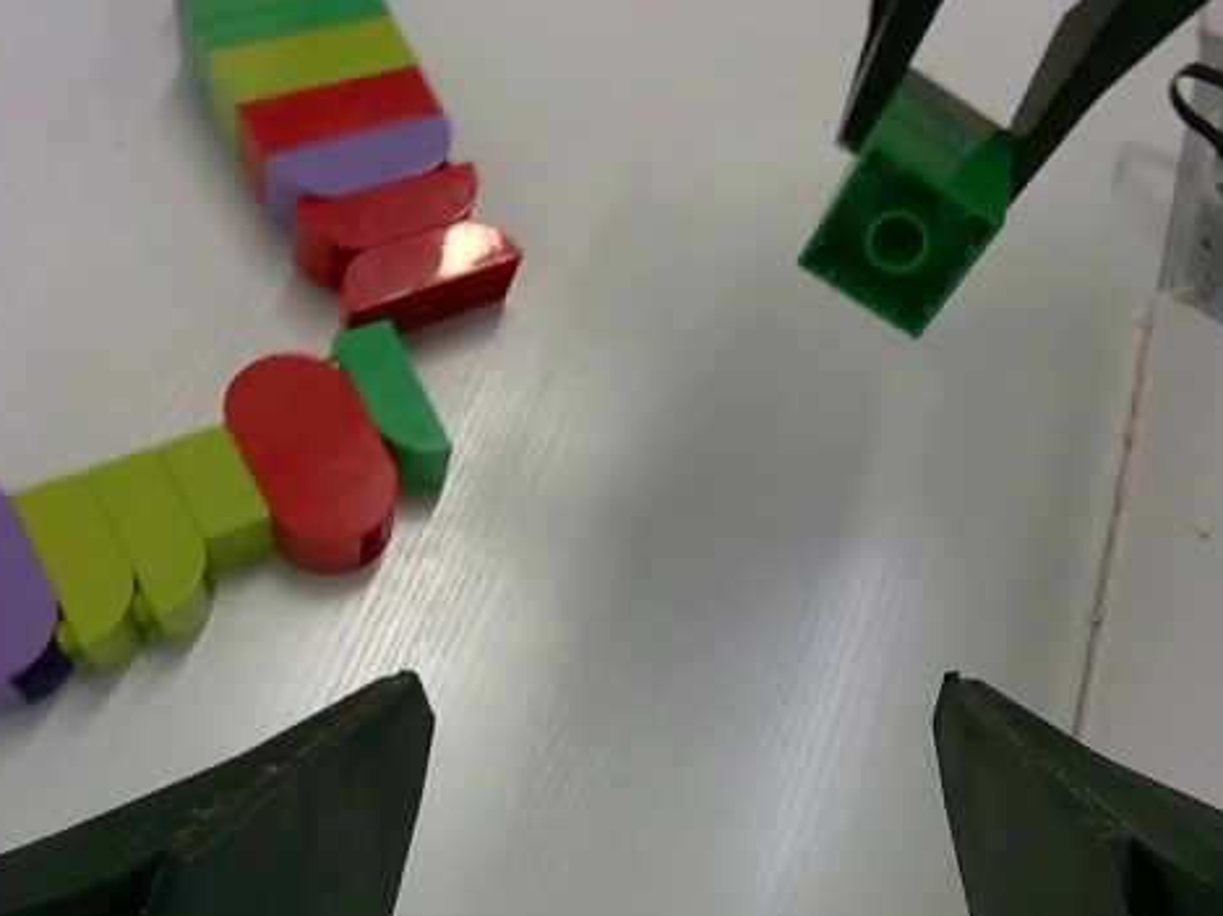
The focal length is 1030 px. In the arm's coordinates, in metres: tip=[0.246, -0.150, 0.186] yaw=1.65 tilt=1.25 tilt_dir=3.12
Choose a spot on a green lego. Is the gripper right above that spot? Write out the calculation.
Green lego: pixel (919, 202)
Where the gripper would land: (526, 849)
Gap right in the picture: about 0.051 m
Gap up in the picture: about 0.108 m
Picture right, in the arm's axes = (cos(yaw), sin(yaw)) = (cos(1.65), sin(1.65)) = (-0.079, 0.997)
Picture up, in the arm's axes = (-sin(yaw), cos(yaw)) = (-0.997, -0.079)
Move = gap right * picture right + gap up * picture up = 0.051 * (-0.079, 0.997) + 0.108 * (-0.997, -0.079) = (-0.112, 0.042) m
Target = tip + move = (0.246, -0.150) + (-0.112, 0.042) = (0.134, -0.108) m
Distance to move = sqrt((-0.112)^2 + 0.042^2) = 0.120 m
Lined up (within 0.02 m)? 0.120 >= 0.02, so no
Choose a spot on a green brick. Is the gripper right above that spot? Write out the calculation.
Green brick: pixel (264, 11)
Where the gripper would land: (526, 849)
Gap right in the picture: about -0.107 m
Gap up in the picture: about 0.257 m
Picture right, in the arm's axes = (cos(yaw), sin(yaw)) = (cos(1.65), sin(1.65)) = (-0.079, 0.997)
Picture up, in the arm's axes = (-sin(yaw), cos(yaw)) = (-0.997, -0.079)
Move = gap right * picture right + gap up * picture up = -0.107 * (-0.079, 0.997) + 0.257 * (-0.997, -0.079) = (-0.248, -0.127) m
Target = tip + move = (0.246, -0.150) + (-0.248, -0.127) = (-0.002, -0.277) m
Distance to move = sqrt((-0.248)^2 + (-0.127)^2) = 0.279 m
Lined up (within 0.02 m)? 0.279 >= 0.02, so no
